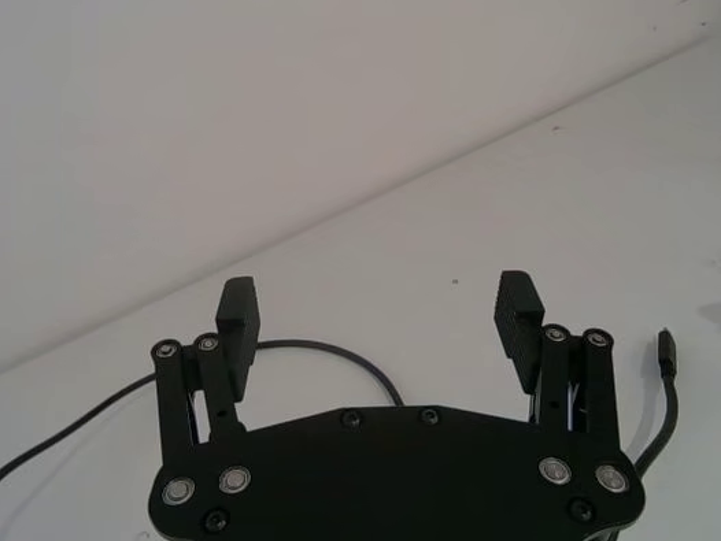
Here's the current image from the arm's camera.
How far from the camera would you say point (x=7, y=163) is?
1: 22.1 centimeters
2: 34.9 centimeters
2

How far from the camera would you say point (x=177, y=480) is?
1: 20.3 centimeters
2: 10.1 centimeters
3: 40.8 centimeters
2

How far from the camera would you say point (x=225, y=473) is?
1: 29.6 centimeters
2: 10.2 centimeters
3: 17.3 centimeters
2

How far from the camera would you say point (x=33, y=392) is?
1: 70.2 centimeters
2: 135.9 centimeters
3: 36.2 centimeters
4: 263.2 centimeters
3

How far from the camera would you say point (x=424, y=526) is?
1: 9.2 centimeters
2: 5.1 centimeters
3: 2.9 centimeters
1

How far from the camera would you say point (x=36, y=293) is?
1: 74.8 centimeters
2: 38.7 centimeters
3: 10.4 centimeters
4: 20.1 centimeters
2

